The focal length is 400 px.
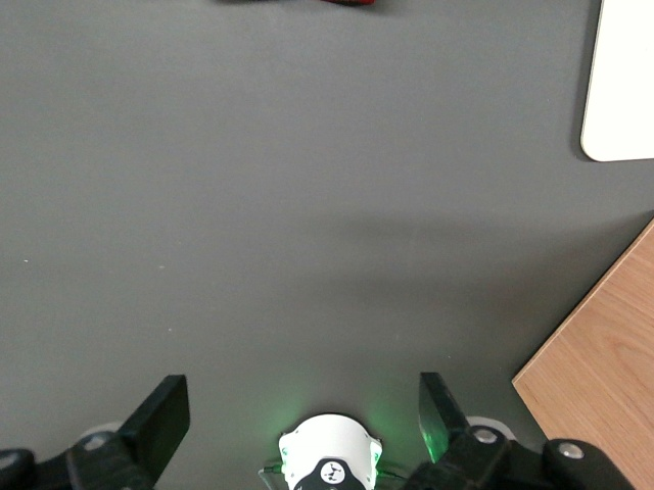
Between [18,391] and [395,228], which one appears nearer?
[395,228]

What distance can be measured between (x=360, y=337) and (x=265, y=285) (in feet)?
0.58

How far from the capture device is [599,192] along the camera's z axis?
56.2cm

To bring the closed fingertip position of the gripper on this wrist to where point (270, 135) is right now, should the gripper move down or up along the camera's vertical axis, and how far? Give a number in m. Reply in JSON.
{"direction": "up", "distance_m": 0.209}

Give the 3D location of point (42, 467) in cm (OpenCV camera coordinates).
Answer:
(-7.5, 5.6, 10.3)

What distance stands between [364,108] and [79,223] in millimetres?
446

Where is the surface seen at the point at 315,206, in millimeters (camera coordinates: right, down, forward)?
(-21, -63, 572)

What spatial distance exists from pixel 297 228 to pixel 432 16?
1.065 ft

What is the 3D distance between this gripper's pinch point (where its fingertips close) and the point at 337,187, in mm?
423

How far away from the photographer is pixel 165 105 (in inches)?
20.67

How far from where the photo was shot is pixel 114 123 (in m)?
0.53

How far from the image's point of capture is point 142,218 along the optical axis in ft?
1.91

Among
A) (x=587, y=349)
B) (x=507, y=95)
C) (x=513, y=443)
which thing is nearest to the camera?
(x=513, y=443)

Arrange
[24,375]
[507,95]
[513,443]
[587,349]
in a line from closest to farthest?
[513,443] → [507,95] → [587,349] → [24,375]

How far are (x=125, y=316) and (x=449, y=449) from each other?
650 mm

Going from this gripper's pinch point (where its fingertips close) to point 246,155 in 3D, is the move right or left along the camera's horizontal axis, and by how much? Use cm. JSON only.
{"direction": "left", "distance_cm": 10.3}

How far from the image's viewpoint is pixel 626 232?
22.95 inches

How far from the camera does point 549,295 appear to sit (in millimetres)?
620

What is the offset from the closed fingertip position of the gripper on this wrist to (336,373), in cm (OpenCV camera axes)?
(2.4, 15.6, 51.0)

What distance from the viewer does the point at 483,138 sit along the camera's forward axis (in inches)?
21.14

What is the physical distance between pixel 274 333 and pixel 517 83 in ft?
1.66

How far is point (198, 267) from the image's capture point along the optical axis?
1.991 ft

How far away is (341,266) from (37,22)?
503 millimetres

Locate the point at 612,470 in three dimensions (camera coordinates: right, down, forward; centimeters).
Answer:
(6.4, 5.0, 8.9)

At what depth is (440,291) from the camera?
618mm

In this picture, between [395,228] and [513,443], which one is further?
[395,228]

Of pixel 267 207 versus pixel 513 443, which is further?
pixel 267 207
